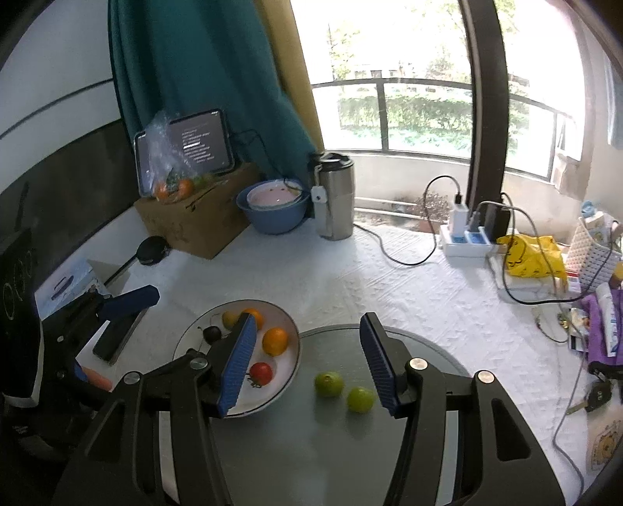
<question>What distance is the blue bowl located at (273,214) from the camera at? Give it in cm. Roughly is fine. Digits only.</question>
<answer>46</answer>
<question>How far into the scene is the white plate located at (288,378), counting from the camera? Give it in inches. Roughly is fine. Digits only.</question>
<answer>9</answer>
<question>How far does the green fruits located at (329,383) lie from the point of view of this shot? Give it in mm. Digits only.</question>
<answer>223</answer>
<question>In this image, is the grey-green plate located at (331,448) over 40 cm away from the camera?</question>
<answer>No</answer>
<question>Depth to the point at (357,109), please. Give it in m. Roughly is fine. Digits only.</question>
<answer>1.50</answer>
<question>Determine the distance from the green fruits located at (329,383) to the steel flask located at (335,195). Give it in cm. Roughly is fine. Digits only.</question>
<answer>30</answer>
